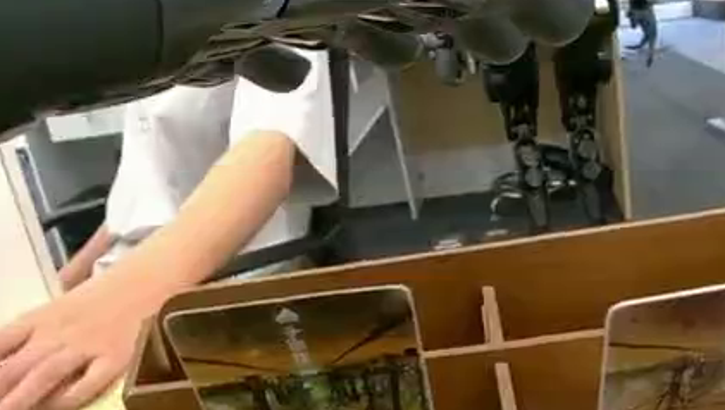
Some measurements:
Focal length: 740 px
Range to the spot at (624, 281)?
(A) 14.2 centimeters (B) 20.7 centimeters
B
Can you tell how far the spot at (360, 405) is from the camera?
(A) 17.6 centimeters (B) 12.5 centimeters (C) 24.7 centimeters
A
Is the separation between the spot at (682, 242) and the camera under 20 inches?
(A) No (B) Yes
B
